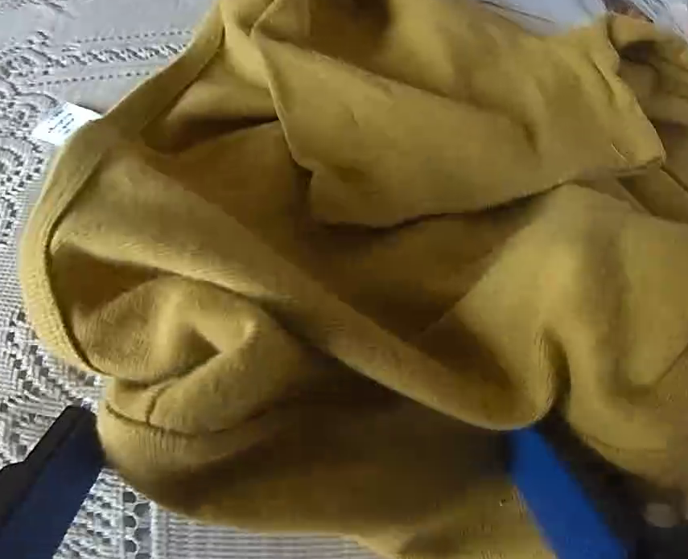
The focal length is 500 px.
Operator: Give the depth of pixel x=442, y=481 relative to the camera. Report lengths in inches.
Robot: 4.0 in.
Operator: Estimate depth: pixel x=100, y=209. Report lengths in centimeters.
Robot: 9.8 cm.
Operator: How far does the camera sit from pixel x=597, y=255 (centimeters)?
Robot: 9.6 cm.
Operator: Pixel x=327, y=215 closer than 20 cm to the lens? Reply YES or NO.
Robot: YES.
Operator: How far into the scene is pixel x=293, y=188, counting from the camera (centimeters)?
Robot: 13.5 cm.
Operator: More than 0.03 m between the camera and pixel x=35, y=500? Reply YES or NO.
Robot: YES.
